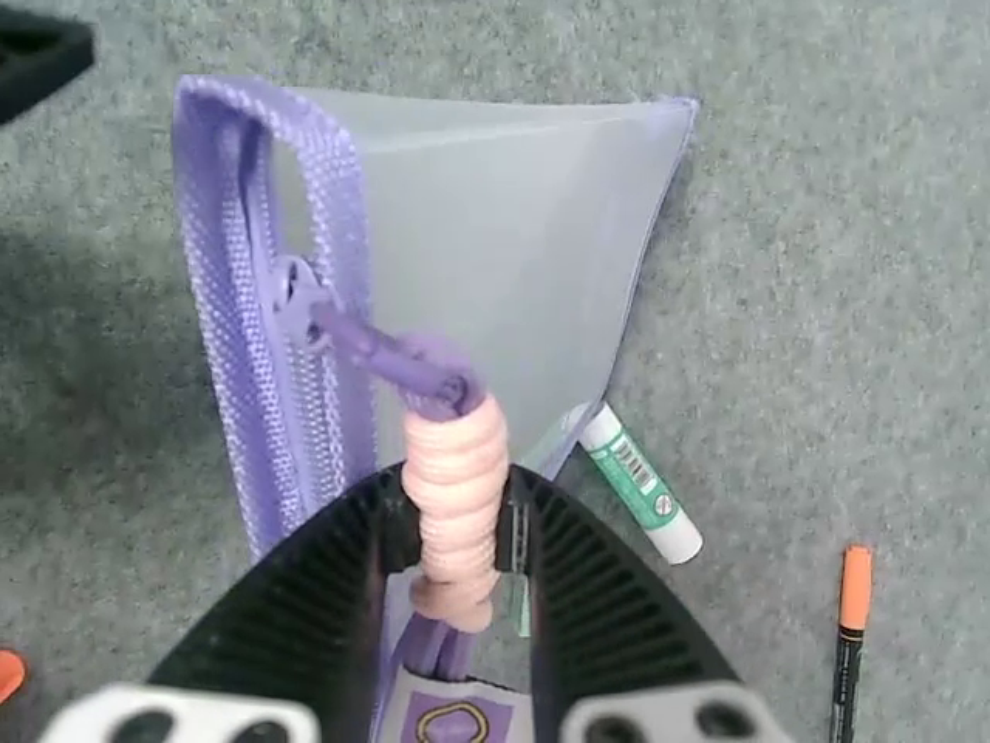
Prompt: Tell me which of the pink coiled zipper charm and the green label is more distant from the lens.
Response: the green label

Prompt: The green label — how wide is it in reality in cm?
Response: 1.9 centimetres

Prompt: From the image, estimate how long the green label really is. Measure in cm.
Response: 4.6 centimetres

